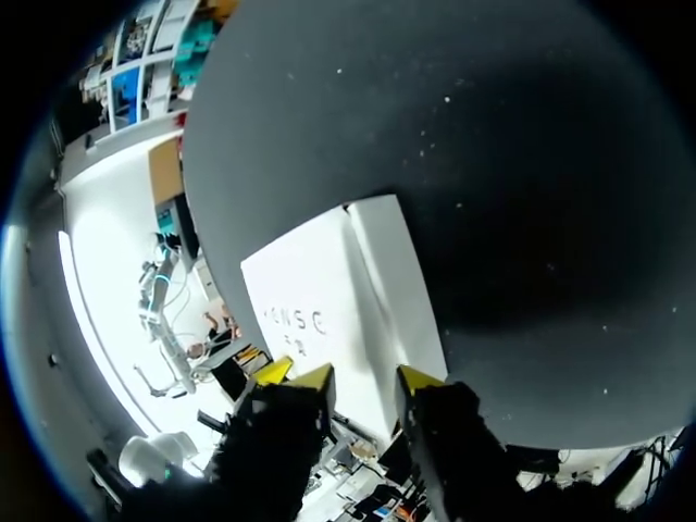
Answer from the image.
quick q: the point at column 386, row 179 under 6 centimeters from the cam? Write 1 for yes and 0 for no.
=> 0
Find the distance between the point at column 410, row 189 and the camera. Use cm.
=> 12.1
Camera-to-point at column 385, row 432 range? Use cm.
=> 12.8
Is the separation between the point at column 339, row 108 and the camera under 6.9 centimeters? Write 1 for yes and 0 for no.
=> 0
